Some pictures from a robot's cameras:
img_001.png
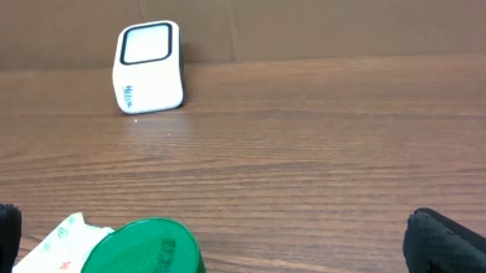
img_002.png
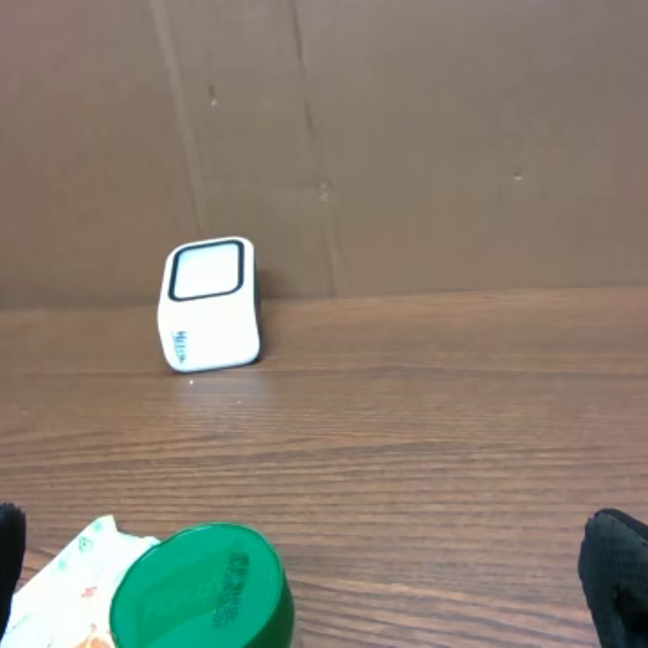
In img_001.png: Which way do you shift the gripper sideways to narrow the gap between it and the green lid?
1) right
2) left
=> 2
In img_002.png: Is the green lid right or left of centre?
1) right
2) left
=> 2
